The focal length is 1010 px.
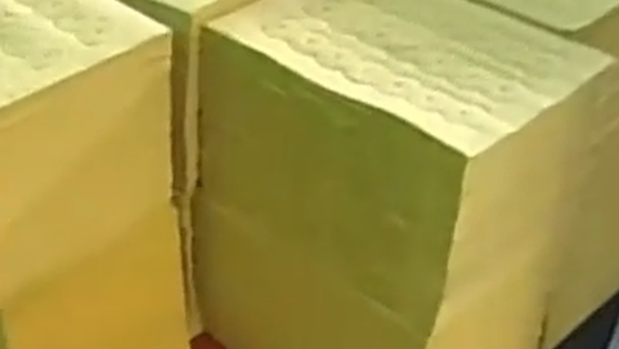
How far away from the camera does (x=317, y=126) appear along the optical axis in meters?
0.472

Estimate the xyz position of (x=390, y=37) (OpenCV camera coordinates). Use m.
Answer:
(0.039, -0.067, 0.504)

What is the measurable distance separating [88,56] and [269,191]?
4.67 inches

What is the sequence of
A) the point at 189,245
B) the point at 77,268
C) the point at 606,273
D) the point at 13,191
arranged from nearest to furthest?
the point at 13,191, the point at 77,268, the point at 189,245, the point at 606,273

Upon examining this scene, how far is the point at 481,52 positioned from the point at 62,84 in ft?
0.655

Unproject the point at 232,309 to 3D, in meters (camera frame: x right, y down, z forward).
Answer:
(-0.045, 0.079, 0.589)

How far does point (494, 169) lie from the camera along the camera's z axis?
0.451 metres

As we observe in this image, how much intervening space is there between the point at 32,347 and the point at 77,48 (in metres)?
0.157

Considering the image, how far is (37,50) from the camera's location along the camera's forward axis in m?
0.460

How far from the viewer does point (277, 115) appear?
0.488 meters

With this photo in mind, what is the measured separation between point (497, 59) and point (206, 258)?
0.202 meters

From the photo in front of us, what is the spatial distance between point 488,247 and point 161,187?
0.551 ft

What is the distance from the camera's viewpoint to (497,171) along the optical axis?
454 millimetres

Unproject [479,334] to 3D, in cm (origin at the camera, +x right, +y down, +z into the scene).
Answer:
(8.5, 8.0, 51.9)

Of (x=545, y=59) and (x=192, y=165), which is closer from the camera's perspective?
(x=545, y=59)

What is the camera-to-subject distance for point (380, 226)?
18.42 inches

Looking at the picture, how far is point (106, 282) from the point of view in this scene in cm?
52.1

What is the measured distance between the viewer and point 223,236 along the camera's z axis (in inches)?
22.22

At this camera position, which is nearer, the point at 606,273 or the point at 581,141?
the point at 581,141

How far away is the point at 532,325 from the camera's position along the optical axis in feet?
1.888

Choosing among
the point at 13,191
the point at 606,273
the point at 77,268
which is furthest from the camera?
the point at 606,273

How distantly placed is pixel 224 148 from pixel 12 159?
0.411ft
